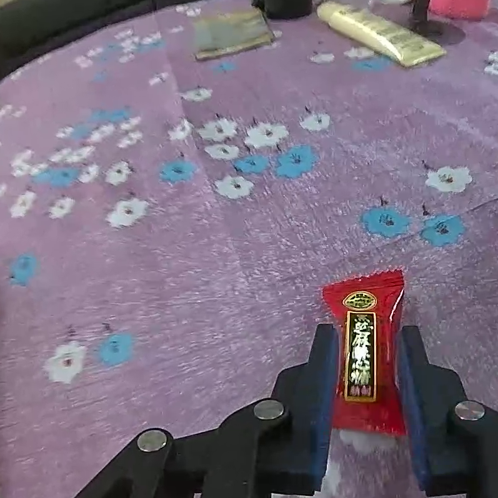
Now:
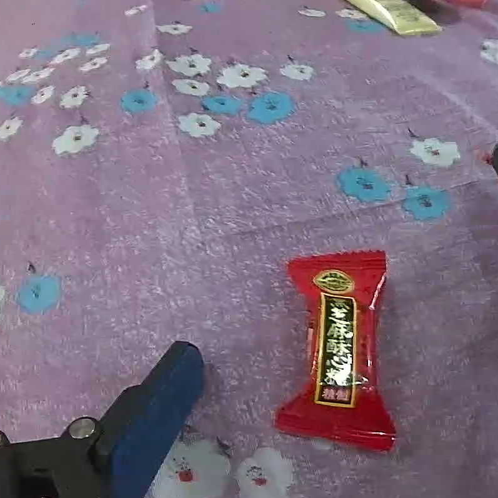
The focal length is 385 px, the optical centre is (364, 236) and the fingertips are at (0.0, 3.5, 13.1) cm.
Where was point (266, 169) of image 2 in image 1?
[298, 219]
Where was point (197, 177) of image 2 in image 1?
[240, 234]
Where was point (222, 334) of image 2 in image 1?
[276, 366]
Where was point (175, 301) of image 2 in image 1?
[234, 343]
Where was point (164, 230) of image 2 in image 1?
[218, 285]
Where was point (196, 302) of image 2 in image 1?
[252, 342]
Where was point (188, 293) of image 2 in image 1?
[244, 336]
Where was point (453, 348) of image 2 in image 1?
[474, 358]
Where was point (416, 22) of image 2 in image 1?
[421, 50]
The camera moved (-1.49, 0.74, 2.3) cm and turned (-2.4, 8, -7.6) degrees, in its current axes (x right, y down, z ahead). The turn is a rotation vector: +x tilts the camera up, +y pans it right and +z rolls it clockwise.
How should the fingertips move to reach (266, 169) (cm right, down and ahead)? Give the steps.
Same point in image 1: (298, 219)
Lens distortion: too large to triangulate
Depth ≈ 16.4 cm
Right of the camera ≈ -4.3 cm
Down from the camera ≈ -3.0 cm
Offset = (right, down, depth) − fingertips = (-4.3, -3.0, 16.4) − (0.0, 3.5, 13.1) = (-4.3, -6.5, 3.3) cm
Would the fingertips close on that exact spot? no
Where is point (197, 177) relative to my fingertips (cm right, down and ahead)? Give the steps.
Same point in image 1: (240, 234)
Lens distortion: too large to triangulate
Depth ≈ 15.3 cm
Right of the camera ≈ -7.2 cm
Down from the camera ≈ -2.6 cm
Offset = (right, down, depth) − fingertips = (-7.2, -2.6, 15.3) − (0.0, 3.5, 13.1) = (-7.2, -6.1, 2.2) cm
Would the fingertips close on that exact spot? no
